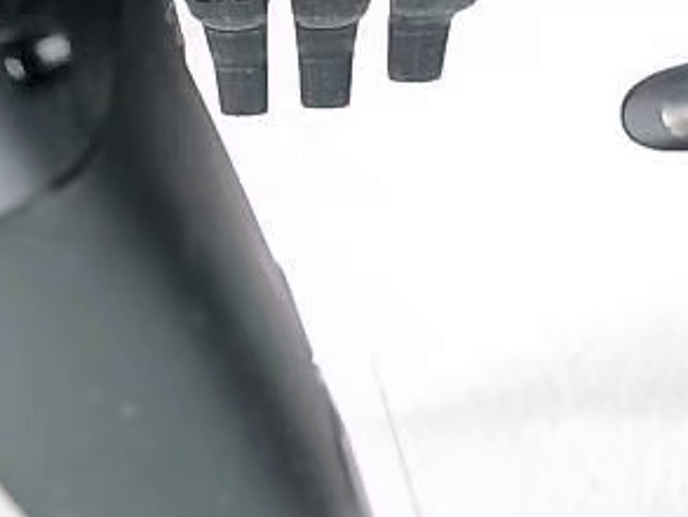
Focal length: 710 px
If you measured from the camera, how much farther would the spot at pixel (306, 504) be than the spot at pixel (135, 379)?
Depth difference is 2.3 cm.

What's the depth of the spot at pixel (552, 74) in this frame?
Maybe 57.3 cm.

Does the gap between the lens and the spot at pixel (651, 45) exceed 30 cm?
yes

